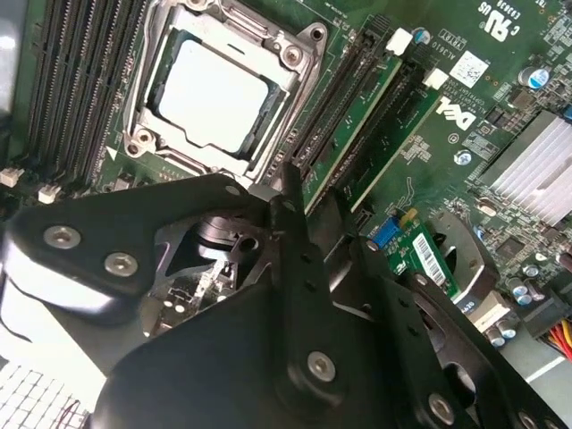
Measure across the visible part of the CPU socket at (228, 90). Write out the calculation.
Actual size: about 7.9 cm
Endpoints: (136, 70), (301, 107)
Apparent size = sqrt((301 - 136)^2 + (107 - 70)^2) = 169 px
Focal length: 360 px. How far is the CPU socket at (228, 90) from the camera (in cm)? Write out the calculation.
Depth = focal length * actual size / apparent size = 360 * 7.9 / 169 = 16.8 cm
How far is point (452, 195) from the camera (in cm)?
18.8
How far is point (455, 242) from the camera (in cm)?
14.9
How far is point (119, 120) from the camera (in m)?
0.181
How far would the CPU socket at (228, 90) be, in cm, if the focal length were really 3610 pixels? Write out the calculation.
Depth = focal length * actual size / apparent size = 3610 * 7.9 / 169 = 168.8 cm
